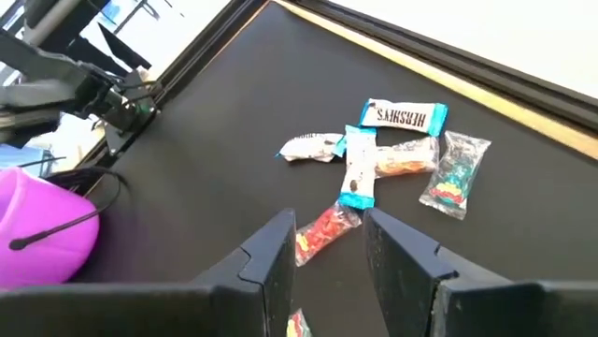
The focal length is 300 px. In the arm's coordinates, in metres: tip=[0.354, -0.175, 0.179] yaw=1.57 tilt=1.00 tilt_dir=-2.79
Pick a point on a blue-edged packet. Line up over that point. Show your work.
Blue-edged packet: pixel (420, 117)
Going straight down, the gripper lands at: (425, 294)
Offset right in the image: about 0.031 m
Offset up in the image: about 0.159 m
Image right, in the arm's axes = (cos(yaw), sin(yaw)) = (cos(1.57), sin(1.57)) = (0.001, 1.000)
Image up, in the arm's axes = (-sin(yaw), cos(yaw)) = (-1.000, 0.001)
Move = offset right * image right + offset up * image up = 0.031 * (0.001, 1.000) + 0.159 * (-1.000, 0.001) = (-0.159, 0.031) m
New position = tip + move = (0.354, -0.175) + (-0.159, 0.031) = (0.195, -0.144) m
Distance to move = sqrt((-0.159)^2 + 0.031^2) = 0.162 m
Already lined up (within 0.02 m)? 0.162 >= 0.02, so no
